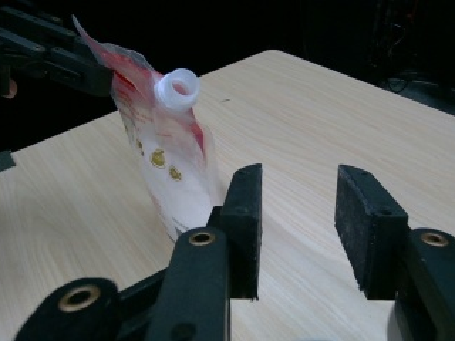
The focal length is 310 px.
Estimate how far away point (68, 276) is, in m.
0.29
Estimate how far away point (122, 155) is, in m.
0.42
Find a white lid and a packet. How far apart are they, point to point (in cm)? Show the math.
White lid: pixel (177, 87), depth ≈ 16.5 cm
Packet: pixel (186, 145), depth ≈ 20.5 cm
Gap in the image plane ≈ 2.9 cm
Depth gap = 20.5 − 16.5 = 4.0 cm
Total distance = √(gap in the image plane² + depth gap²) = √(2.9² + 4.0²) = 4.9 cm
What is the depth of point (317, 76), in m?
0.58
